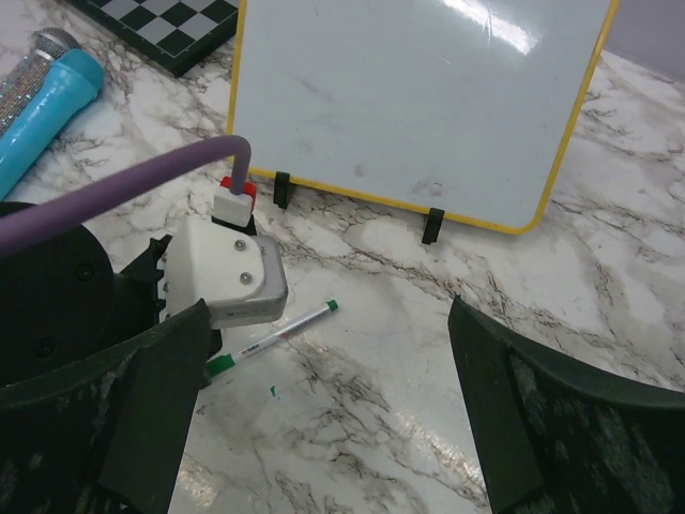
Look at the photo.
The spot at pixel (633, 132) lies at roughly 452 mm from the camera.
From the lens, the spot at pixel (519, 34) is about 331 mm away.
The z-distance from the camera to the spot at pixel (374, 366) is 355 mm.
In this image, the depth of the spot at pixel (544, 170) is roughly 359 mm.
